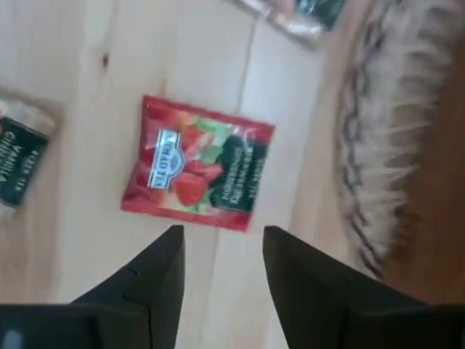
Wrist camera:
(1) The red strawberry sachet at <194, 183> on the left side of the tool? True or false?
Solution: true
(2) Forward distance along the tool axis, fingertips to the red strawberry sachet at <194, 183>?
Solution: approximately 7.6 centimeters
